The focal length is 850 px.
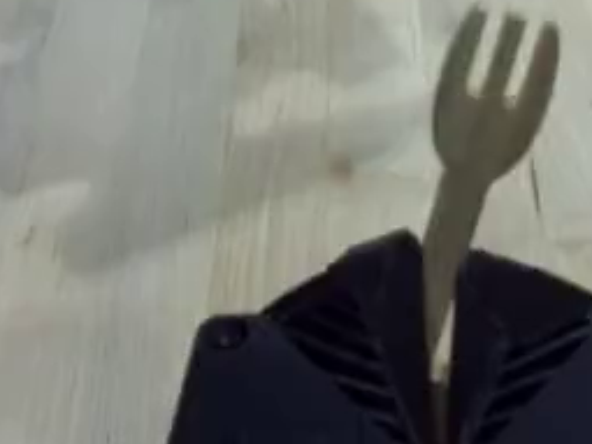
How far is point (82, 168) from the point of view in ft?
1.27

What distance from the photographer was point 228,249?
355 mm

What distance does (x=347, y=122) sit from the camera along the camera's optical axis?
15.35 inches

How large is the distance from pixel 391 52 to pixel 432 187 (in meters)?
0.09

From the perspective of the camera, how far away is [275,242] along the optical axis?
0.35 meters

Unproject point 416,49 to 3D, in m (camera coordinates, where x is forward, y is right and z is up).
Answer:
(0.414, 0.060, 0.085)

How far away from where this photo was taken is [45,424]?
1.049 feet

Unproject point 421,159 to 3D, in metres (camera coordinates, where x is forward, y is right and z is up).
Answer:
(0.374, 0.056, 0.028)

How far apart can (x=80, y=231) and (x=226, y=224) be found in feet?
0.19

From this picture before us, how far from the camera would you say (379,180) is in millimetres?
369

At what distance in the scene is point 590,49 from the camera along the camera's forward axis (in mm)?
406

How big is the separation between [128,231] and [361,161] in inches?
3.99

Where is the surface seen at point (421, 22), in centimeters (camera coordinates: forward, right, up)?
(42.5, 6.4, 10.2)

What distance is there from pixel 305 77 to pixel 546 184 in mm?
126

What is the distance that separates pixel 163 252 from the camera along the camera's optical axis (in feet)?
1.17

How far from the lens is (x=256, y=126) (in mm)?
392

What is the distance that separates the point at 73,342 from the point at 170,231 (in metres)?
0.06
